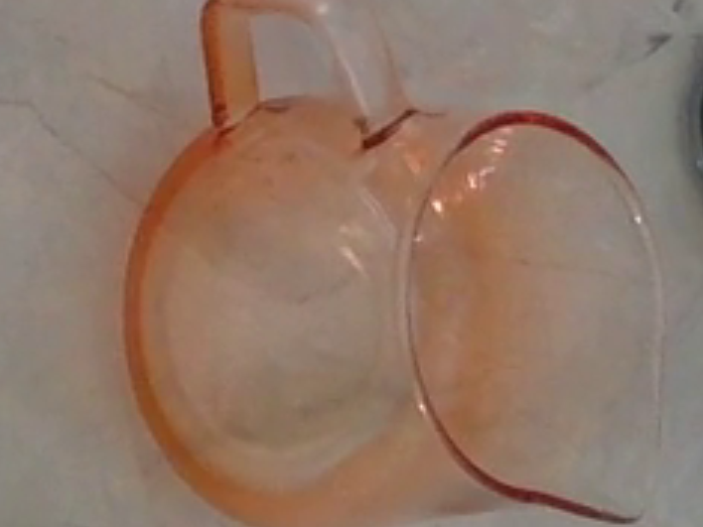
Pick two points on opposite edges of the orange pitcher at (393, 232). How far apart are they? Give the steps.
Physical size ~ 9.2 cm
Edge pixels: (393, 66), (393, 522)
Apparent size = 522 - 66 = 456 px
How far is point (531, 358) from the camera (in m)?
0.320
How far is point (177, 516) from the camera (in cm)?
26.7
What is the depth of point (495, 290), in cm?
31.8
